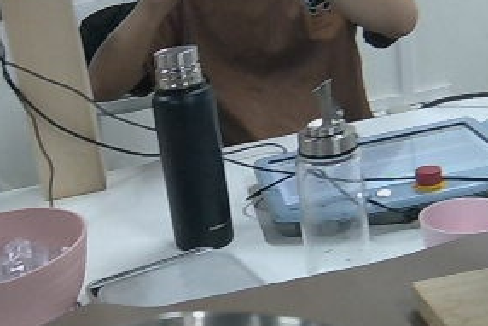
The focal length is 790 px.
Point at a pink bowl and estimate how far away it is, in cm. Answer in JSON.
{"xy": [12, 306], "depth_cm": 68.6}
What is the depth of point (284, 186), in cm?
95.6
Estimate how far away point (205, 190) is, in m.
0.861
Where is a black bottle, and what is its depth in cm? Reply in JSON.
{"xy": [183, 101], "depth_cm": 82.6}
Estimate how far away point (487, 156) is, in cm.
93.9
